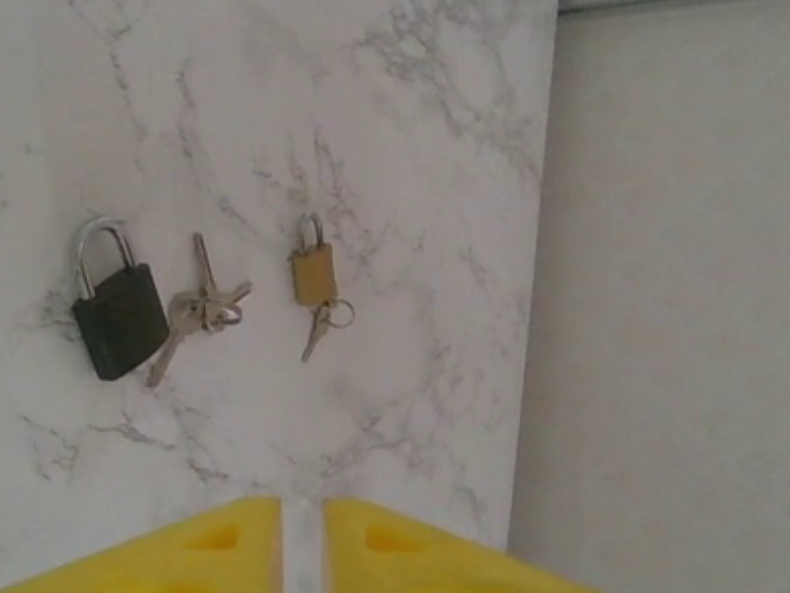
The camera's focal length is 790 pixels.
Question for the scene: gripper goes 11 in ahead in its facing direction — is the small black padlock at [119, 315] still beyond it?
no

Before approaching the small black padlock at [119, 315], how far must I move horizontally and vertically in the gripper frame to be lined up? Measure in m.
left 0.060 m; down 0.060 m

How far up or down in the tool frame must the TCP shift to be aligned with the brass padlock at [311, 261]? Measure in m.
down 0.096 m

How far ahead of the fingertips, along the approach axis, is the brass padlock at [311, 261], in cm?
26.0 cm

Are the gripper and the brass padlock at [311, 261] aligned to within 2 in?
no

